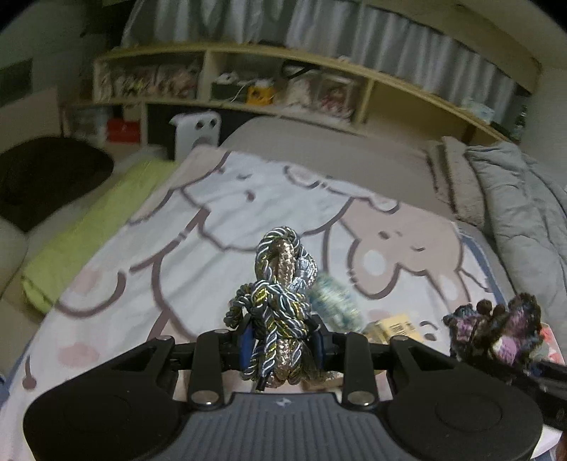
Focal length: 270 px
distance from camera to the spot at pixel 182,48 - 815 mm
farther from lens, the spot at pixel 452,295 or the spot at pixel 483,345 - The spot at pixel 452,295
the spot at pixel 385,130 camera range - 1181 mm
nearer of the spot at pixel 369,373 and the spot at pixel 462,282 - The spot at pixel 369,373
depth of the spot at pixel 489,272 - 503 mm
